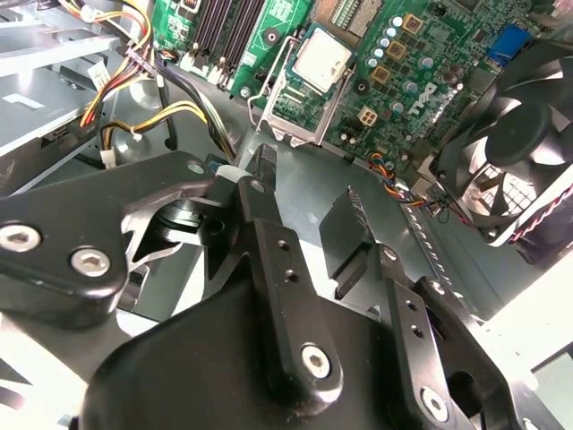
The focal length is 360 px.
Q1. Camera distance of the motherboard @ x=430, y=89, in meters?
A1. 0.262

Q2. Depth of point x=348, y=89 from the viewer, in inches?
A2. 10.4

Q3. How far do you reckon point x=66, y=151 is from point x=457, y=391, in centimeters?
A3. 26.7

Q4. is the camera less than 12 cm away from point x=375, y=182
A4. no

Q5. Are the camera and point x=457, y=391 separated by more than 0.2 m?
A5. no

